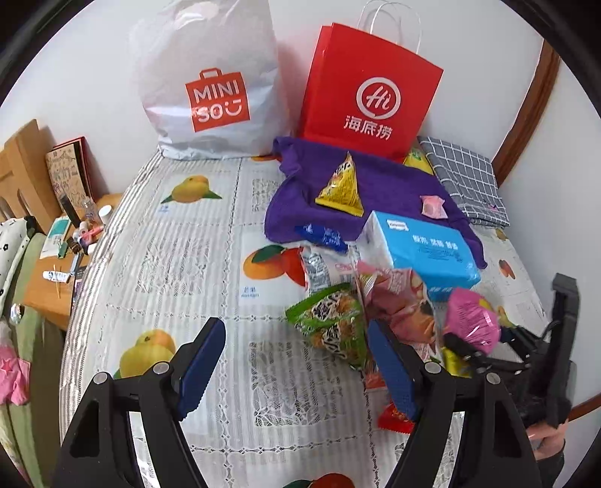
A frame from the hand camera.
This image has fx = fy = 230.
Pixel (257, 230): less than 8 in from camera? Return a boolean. false
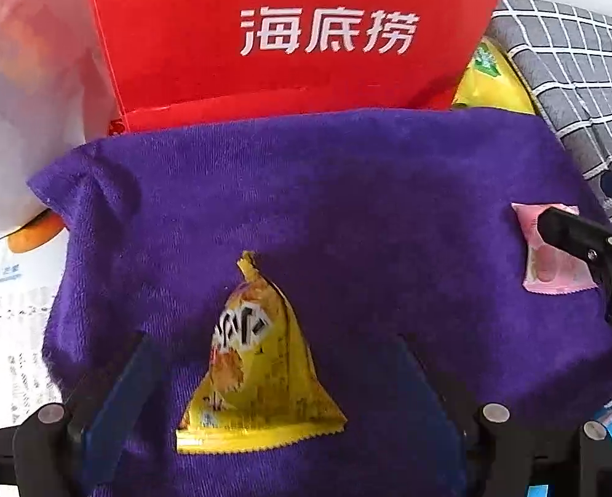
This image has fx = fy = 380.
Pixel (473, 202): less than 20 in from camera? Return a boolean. true
